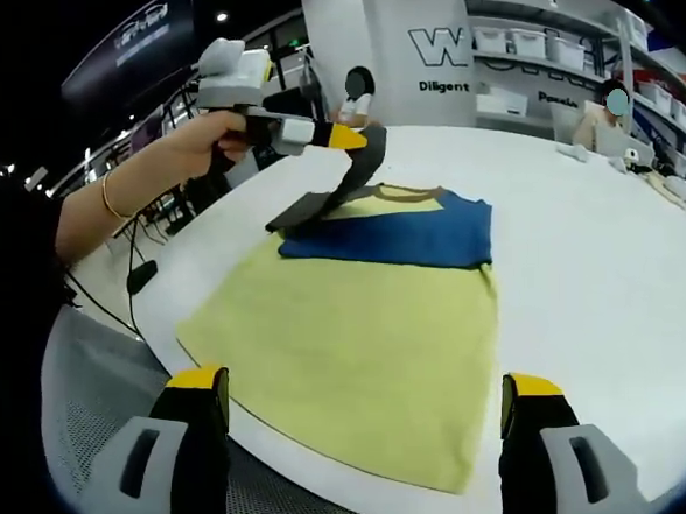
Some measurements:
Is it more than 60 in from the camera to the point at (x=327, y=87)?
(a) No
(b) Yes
(b)

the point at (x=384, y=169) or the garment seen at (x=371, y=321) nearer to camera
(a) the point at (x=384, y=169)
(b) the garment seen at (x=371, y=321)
(b)

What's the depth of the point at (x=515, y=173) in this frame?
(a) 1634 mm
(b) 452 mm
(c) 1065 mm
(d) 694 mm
(b)

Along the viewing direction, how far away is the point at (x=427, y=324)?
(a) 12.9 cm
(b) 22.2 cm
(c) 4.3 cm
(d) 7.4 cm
(b)

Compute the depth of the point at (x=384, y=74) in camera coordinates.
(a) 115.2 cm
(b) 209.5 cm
(b)

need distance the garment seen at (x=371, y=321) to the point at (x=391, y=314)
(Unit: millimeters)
21 mm

